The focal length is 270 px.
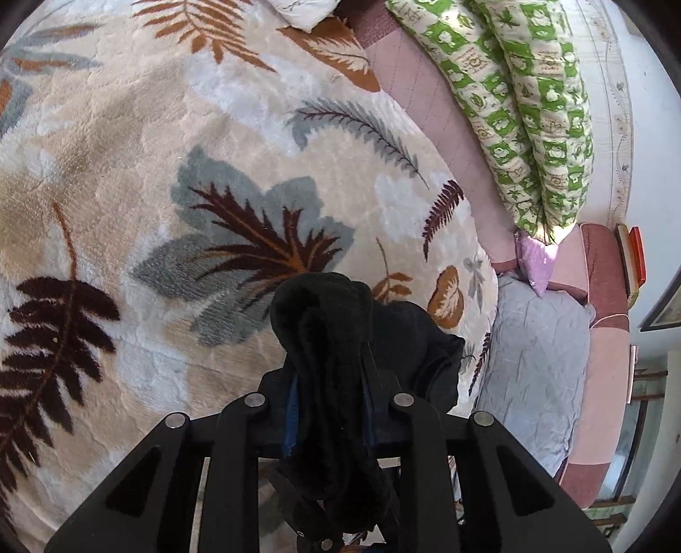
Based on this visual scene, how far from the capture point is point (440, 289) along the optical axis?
37.6 centimetres

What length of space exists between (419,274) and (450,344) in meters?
0.102

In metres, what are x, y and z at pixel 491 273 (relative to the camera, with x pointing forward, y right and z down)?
(0.644, 0.413, -0.009)

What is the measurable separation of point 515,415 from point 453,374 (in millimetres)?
403

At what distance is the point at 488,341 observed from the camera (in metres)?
0.603

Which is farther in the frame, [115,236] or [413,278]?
[413,278]

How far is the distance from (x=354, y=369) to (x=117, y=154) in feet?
0.523

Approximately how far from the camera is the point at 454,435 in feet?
0.215

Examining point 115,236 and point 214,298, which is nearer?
point 115,236

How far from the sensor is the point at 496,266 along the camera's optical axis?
2.174ft

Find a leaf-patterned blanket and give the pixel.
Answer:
(168, 178)

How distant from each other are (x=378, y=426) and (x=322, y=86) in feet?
0.922

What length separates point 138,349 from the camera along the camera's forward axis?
10.3 centimetres

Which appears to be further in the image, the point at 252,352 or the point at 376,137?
the point at 376,137

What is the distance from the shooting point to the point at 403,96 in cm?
33.6

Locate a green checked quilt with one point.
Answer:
[527,104]

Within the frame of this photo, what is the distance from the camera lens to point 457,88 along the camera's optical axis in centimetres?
26.4

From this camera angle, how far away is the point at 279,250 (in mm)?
180

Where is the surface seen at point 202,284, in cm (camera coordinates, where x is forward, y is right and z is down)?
(13.7, -7.9, 0.4)

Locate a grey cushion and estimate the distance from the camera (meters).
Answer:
(536, 360), 0.539 meters
